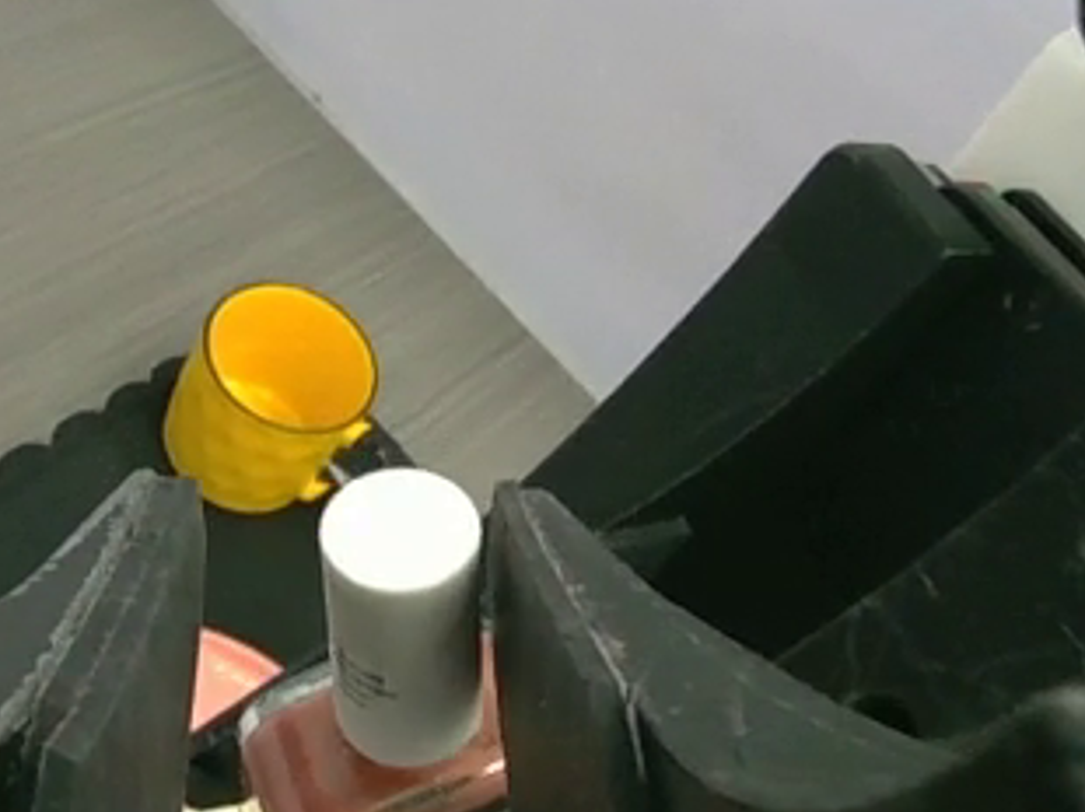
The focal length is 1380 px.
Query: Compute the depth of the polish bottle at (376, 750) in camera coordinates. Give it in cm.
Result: Estimated at 14.8 centimetres.
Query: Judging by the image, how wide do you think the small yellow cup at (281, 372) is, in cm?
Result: About 8.8 centimetres.
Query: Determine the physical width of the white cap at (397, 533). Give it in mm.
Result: roughly 14 millimetres
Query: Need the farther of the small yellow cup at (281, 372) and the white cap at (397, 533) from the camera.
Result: The small yellow cup is the more distant one.
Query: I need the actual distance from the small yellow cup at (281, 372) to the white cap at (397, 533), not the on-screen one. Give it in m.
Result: Estimated: 0.549 metres.
